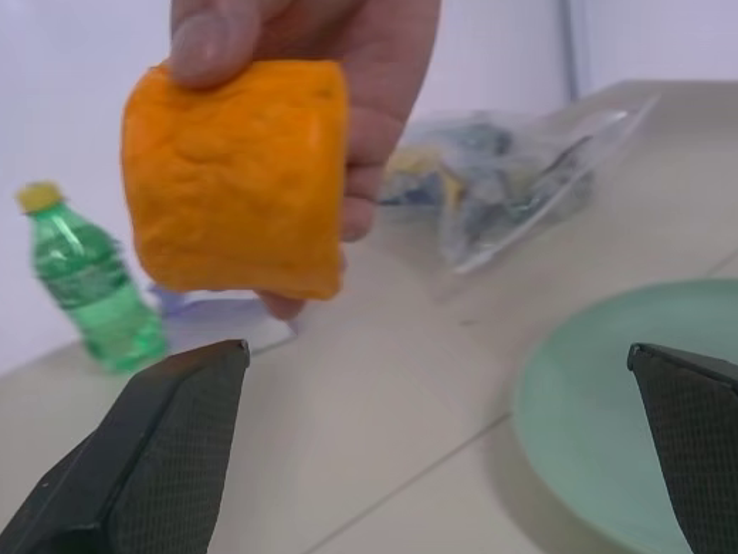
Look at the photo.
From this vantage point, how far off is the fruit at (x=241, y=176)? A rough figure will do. 12 cm
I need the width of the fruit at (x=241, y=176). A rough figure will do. 5 cm
